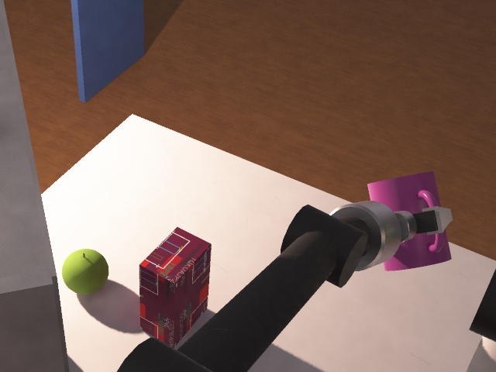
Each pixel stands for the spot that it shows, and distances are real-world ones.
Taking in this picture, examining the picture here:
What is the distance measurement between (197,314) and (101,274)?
16.8cm

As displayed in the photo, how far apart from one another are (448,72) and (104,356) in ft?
9.03

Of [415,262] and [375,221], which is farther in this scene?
[415,262]

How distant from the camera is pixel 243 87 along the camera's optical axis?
11.015ft

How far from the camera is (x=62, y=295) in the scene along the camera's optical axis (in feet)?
4.22

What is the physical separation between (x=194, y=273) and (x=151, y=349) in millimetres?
694

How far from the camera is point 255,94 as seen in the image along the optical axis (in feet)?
10.91

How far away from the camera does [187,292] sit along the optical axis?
1.18 meters

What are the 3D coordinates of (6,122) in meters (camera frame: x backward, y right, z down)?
(-0.621, -0.193, -0.051)

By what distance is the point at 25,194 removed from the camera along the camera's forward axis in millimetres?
561

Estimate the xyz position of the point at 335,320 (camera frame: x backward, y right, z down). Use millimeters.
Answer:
(-1292, 145, 224)

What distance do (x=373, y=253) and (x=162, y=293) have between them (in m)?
0.46

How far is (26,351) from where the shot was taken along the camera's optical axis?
0.54m

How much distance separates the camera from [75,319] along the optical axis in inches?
49.29

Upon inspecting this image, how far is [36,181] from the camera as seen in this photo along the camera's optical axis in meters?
0.57

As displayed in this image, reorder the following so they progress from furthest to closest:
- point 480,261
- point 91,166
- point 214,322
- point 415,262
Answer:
1. point 91,166
2. point 480,261
3. point 415,262
4. point 214,322

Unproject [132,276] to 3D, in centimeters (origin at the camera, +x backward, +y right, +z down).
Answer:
(-132.9, -19.9, 15.5)

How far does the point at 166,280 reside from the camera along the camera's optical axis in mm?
1126

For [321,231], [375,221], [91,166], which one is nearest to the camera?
[321,231]

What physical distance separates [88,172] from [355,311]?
0.59 metres

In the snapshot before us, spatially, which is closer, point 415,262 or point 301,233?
point 301,233

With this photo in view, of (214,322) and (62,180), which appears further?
(62,180)

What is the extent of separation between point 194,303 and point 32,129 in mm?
2007
